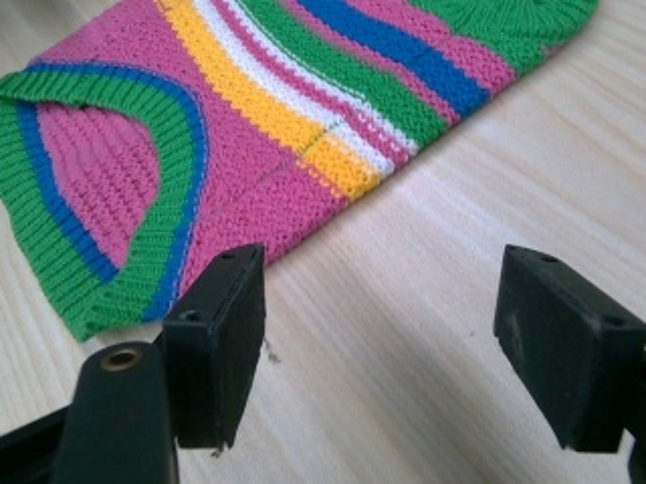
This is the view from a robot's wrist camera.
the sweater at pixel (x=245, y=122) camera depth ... 17.1 centimeters
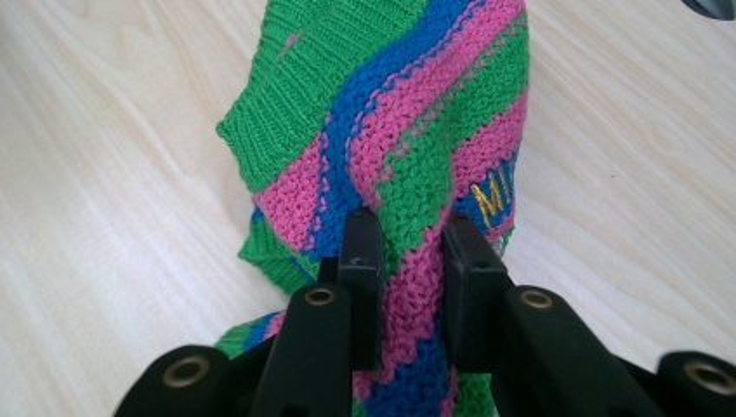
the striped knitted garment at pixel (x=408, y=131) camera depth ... 9.1 centimeters
